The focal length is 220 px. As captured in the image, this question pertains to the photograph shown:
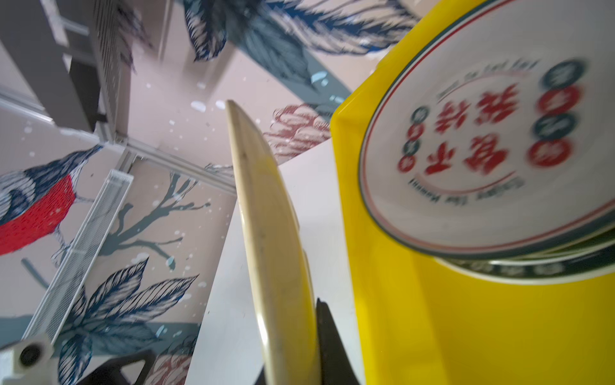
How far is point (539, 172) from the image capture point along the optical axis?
124 millimetres

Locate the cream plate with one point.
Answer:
(269, 233)

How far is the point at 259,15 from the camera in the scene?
0.293 m

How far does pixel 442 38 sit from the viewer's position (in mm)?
201

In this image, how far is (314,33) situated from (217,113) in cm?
29.7

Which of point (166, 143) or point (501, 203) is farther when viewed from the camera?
point (166, 143)

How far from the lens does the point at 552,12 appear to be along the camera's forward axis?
0.141 m

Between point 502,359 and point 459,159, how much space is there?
146 mm

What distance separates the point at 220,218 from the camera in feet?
2.734

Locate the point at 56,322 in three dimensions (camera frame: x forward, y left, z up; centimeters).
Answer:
(53.1, 61.5, -30.6)

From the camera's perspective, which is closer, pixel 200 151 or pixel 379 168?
pixel 379 168

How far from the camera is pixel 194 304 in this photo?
0.735 m

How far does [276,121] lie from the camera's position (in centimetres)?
48.2

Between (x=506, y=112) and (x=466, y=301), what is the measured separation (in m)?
0.148

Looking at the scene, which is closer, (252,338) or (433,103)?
(433,103)

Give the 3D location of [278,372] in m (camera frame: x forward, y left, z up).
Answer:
(0.055, 0.007, -0.044)

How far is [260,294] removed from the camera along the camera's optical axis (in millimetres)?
61

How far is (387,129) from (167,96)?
48.2 centimetres
